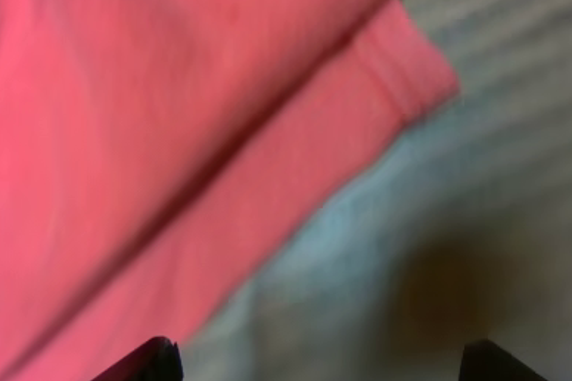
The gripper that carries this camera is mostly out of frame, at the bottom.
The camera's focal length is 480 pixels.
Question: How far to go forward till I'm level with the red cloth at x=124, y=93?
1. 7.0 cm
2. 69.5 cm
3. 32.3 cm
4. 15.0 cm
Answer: 1

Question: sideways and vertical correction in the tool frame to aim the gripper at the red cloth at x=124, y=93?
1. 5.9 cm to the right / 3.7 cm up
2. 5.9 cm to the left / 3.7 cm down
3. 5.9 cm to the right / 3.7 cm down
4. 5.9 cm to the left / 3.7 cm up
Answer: 4

